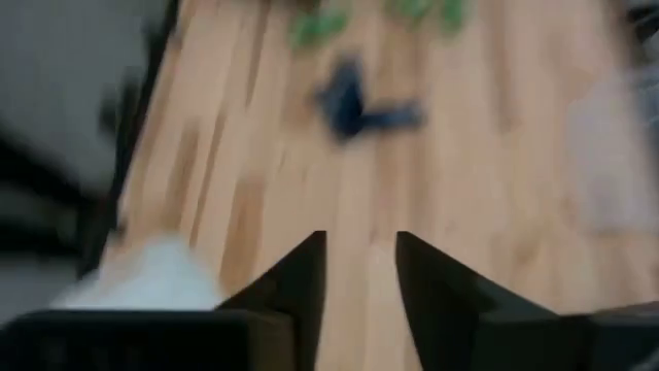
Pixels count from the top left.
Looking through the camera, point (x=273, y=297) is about 6.4 centimetres away.
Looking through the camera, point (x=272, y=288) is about 6.7 centimetres away.
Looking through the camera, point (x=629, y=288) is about 41.1 centimetres away.
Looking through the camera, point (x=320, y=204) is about 43.2 centimetres away.
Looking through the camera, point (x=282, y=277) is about 7.2 centimetres away.
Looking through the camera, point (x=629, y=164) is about 46.9 centimetres away.
